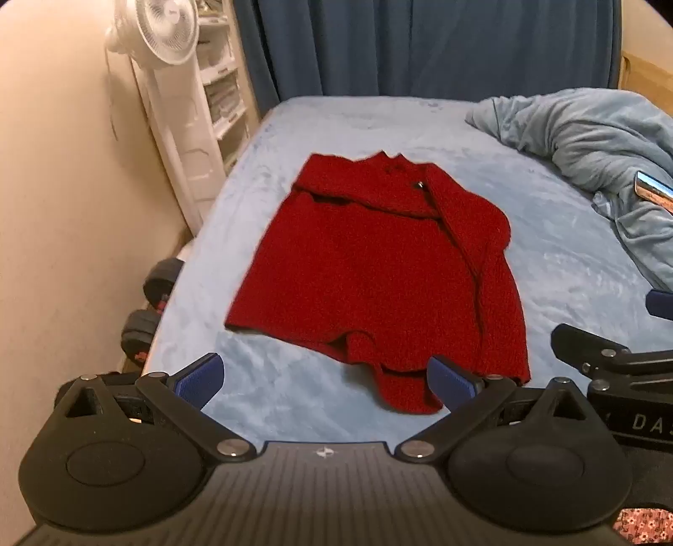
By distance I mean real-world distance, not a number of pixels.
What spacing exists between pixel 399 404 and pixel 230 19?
5.150 ft

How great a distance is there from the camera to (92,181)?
2.275 ft

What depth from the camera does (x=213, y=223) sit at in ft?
2.07

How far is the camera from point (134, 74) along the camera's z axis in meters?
0.79

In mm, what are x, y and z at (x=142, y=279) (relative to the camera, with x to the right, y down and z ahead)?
(-660, -2, 967)

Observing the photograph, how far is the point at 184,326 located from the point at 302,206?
315 mm

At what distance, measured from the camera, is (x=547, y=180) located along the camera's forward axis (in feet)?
2.31

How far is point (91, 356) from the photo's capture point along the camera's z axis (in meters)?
0.68

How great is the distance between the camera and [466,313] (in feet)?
1.35

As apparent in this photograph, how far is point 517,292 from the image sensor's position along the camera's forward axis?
41.1 centimetres

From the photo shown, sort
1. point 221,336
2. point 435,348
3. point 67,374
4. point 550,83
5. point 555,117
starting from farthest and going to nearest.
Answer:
1. point 550,83
2. point 555,117
3. point 67,374
4. point 221,336
5. point 435,348

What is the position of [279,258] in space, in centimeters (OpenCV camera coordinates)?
(-8.0, -3.5, 49.6)

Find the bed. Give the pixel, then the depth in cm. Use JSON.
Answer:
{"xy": [547, 261], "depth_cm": 48.9}

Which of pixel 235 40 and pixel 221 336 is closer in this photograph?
pixel 221 336

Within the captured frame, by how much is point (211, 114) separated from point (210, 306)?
0.94 meters

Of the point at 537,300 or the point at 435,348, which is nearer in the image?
the point at 435,348

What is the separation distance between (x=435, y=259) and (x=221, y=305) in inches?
13.69

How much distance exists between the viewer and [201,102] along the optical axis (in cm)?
90.8
